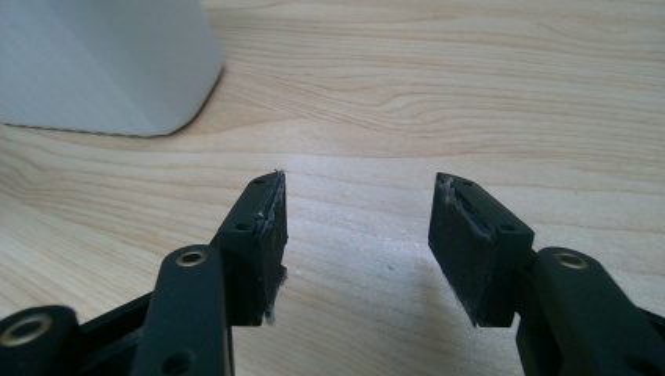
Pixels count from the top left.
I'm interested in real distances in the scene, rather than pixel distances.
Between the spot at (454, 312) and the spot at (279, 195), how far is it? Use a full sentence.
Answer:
A string stretched from the spot at (279, 195) to the spot at (454, 312) would measure 0.069m.
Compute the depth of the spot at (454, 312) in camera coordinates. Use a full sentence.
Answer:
The image puts the spot at (454, 312) at a depth of 0.111m.
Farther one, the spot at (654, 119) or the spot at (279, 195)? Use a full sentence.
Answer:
Of the pair the spot at (654, 119) and the spot at (279, 195), the one farther out is the spot at (654, 119).
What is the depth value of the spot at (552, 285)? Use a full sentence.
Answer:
The depth of the spot at (552, 285) is 0.061m.
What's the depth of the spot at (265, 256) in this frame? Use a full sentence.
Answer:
The estimated depth of the spot at (265, 256) from the camera is 0.076m.
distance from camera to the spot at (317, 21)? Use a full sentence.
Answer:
From where the picture was taken, the spot at (317, 21) is about 0.212m away.
